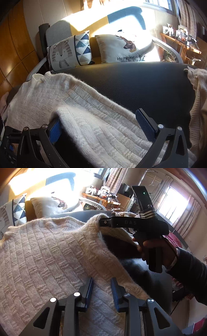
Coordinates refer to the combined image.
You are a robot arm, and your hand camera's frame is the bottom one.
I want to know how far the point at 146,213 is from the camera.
Looks like 122 mm.
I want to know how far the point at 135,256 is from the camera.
Looks like 217 mm.
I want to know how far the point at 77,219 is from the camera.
Looks like 278 mm.
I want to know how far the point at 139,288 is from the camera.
Looks like 125 mm.
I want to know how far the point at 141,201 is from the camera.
Looks like 115 mm.
